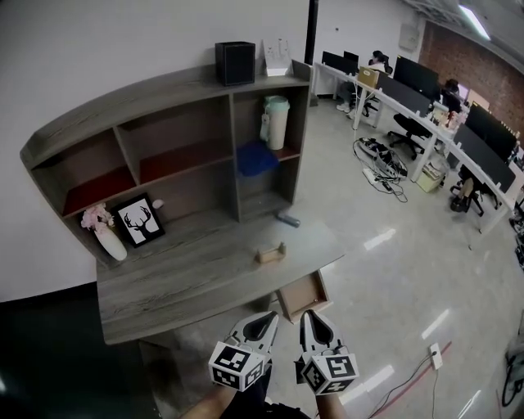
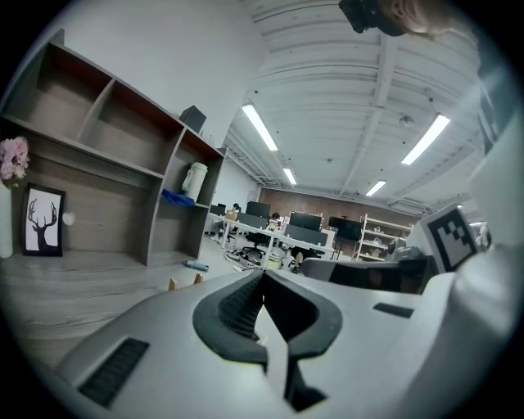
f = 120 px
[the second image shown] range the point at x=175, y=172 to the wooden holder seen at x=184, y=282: 0.47 metres
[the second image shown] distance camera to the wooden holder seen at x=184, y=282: 0.35 metres
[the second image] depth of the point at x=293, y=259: 3.20 metres
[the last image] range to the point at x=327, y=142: 2.27 metres
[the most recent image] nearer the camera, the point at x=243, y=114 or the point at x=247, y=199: the point at x=243, y=114
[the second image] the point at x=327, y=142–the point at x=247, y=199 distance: 3.72 metres
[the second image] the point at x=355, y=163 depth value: 2.34 metres
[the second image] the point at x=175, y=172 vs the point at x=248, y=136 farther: the point at x=248, y=136
